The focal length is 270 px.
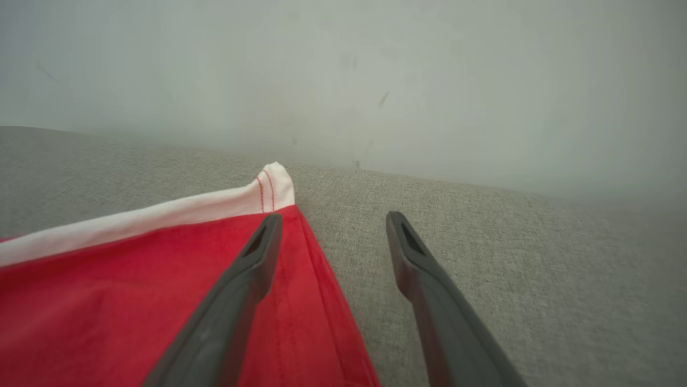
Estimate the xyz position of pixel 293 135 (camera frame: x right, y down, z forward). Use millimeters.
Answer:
(-64, -98, 328)

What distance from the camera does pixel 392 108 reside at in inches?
10.71

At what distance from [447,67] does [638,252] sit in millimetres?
194

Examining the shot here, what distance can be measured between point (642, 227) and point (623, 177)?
0.161 m

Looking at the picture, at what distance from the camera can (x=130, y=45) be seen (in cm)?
31.2

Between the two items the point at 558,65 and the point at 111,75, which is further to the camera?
the point at 111,75

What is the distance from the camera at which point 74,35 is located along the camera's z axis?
1.062 ft

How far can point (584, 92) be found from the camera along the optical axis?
0.213 metres

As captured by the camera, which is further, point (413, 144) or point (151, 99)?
point (151, 99)

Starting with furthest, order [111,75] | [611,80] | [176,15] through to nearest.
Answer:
[111,75] > [176,15] > [611,80]

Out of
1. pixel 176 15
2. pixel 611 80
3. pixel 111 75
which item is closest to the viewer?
pixel 611 80

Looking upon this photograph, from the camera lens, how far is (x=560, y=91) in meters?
0.218

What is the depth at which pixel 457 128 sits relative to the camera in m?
0.265

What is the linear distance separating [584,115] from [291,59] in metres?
0.278

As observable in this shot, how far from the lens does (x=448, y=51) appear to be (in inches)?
8.89

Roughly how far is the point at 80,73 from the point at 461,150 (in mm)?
531

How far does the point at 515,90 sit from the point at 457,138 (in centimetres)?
6.3

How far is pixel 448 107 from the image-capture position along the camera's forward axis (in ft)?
0.835

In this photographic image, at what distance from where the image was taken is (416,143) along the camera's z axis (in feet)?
0.946

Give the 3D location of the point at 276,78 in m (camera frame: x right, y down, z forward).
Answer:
(-0.075, -0.149, 0.287)

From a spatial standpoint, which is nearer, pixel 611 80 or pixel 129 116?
pixel 611 80

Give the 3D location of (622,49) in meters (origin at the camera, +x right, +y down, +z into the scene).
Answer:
(0.210, -0.126, 0.187)

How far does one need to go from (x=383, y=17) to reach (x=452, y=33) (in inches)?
2.37
